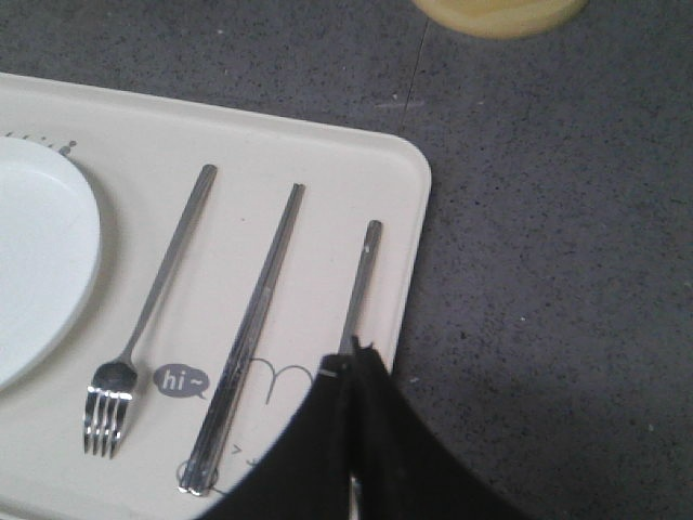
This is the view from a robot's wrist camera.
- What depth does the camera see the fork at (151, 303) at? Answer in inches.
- 12.4 in.
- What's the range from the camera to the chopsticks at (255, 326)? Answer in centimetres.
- 30.5 cm.
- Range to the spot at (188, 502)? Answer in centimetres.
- 26.8 cm.
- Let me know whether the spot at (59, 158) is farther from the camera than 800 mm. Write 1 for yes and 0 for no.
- 0
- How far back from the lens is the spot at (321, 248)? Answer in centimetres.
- 32.6 cm.
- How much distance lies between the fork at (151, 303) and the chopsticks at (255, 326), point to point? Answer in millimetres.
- 64 mm.
